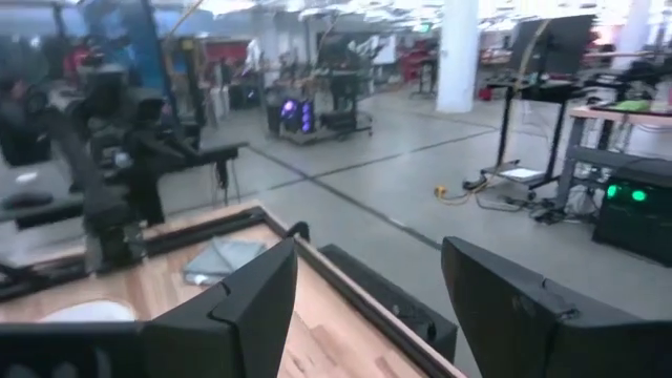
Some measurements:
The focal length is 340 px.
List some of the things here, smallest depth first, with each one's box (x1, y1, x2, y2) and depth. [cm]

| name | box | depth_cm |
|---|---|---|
| white plate | [39, 300, 136, 322] | 63.9 |
| gray folded cloth | [183, 237, 266, 285] | 78.7 |
| metal workbench | [554, 106, 672, 211] | 242.1 |
| black monitor | [508, 15, 594, 75] | 254.9 |
| black rolling cart | [463, 15, 593, 200] | 254.9 |
| white pillar | [252, 12, 279, 85] | 495.4 |
| white pillar | [437, 0, 479, 112] | 513.2 |
| black rolling cart | [410, 57, 439, 99] | 569.0 |

